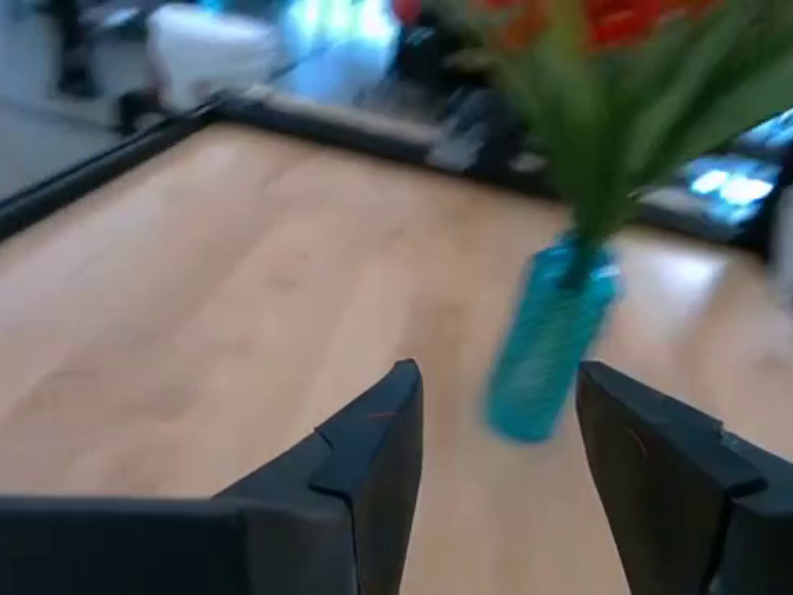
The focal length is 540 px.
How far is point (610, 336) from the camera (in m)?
0.48
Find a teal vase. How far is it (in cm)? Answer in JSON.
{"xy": [547, 357], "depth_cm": 31.9}
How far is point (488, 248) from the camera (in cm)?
56.5
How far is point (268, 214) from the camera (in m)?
0.52
